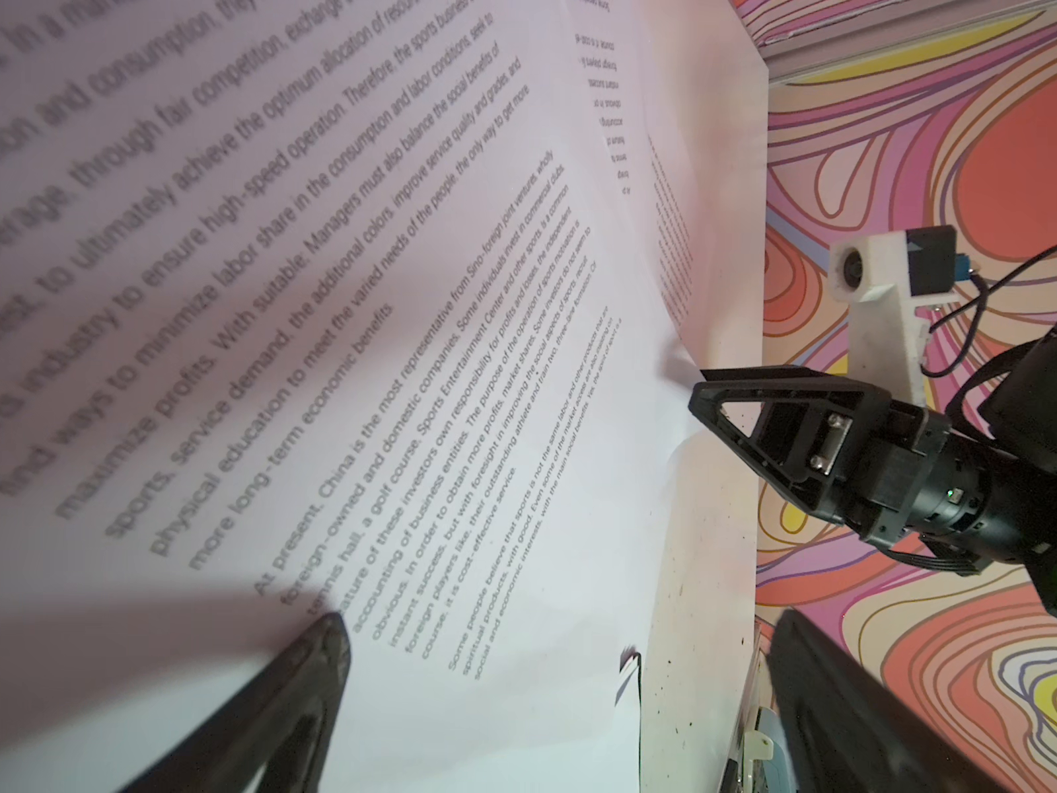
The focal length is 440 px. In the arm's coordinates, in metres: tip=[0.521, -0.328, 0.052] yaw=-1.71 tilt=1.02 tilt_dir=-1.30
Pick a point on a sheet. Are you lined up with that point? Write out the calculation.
Sheet: at (296, 334)
Where the gripper would land if it went straight down: (414, 584)
Offset right in the picture ≈ -0.026 m
Offset up in the picture ≈ 0.062 m
Picture right, in the arm's axes = (cos(yaw), sin(yaw)) = (cos(-1.71), sin(-1.71)) = (-0.139, -0.990)
Picture up, in the arm's axes = (-sin(yaw), cos(yaw)) = (0.990, -0.139)
Move = offset right · picture right + offset up · picture up = -0.026 · (-0.139, -0.990) + 0.062 · (0.990, -0.139) = (0.065, 0.017) m
Goal = tip + move = (0.521, -0.328) + (0.065, 0.017) = (0.586, -0.311) m
Length of the move = √(0.065² + 0.017²) = 0.067 m
Lined up (within 0.02 m)? 0.067 ≥ 0.02, so no
